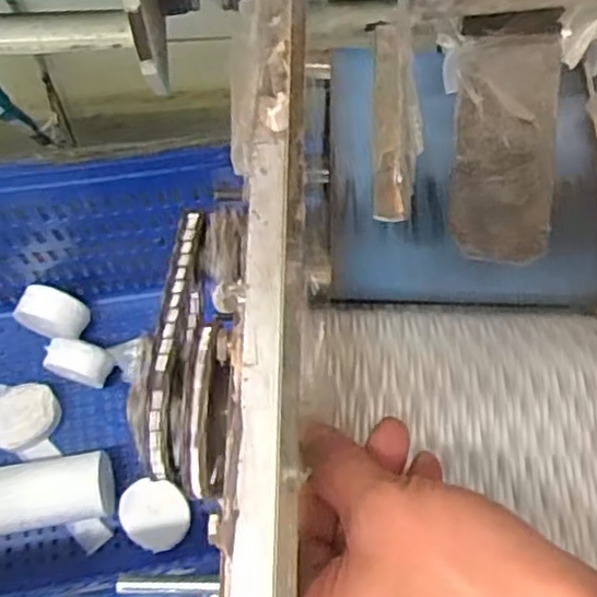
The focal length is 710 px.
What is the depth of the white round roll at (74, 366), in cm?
104.6
